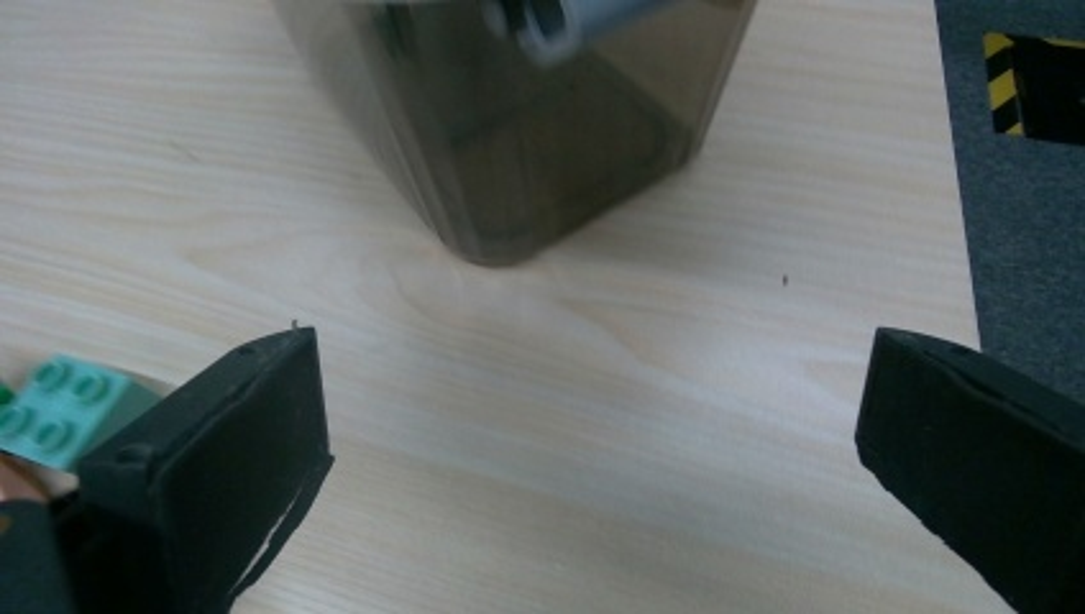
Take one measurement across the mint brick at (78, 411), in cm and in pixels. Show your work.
Physical size ≈ 3.3 cm
Edge pixels: (63, 468), (91, 362)
Size in the image = √((91 - 63)² + (468 - 362)²) = 110 px
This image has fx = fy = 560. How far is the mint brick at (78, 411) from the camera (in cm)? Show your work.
Depth = focal length × physical size / size in the image = 560 × 3.3 / 110 = 16.8 cm
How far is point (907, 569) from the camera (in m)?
0.152
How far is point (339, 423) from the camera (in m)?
0.182
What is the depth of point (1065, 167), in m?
1.039
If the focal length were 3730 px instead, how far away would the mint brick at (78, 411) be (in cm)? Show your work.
Depth = focal length × physical size / size in the image = 3730 × 3.3 / 110 = 111.9 cm
